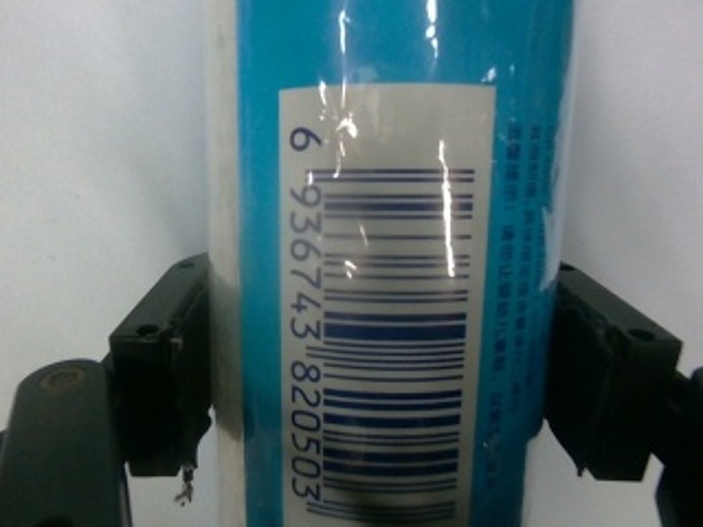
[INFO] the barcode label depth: 0.056 metres
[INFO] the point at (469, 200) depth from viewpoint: 0.058 metres
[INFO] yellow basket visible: no
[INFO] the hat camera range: not visible
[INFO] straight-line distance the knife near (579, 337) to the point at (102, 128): can't see any knife
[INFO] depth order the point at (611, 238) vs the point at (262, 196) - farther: the point at (611, 238)
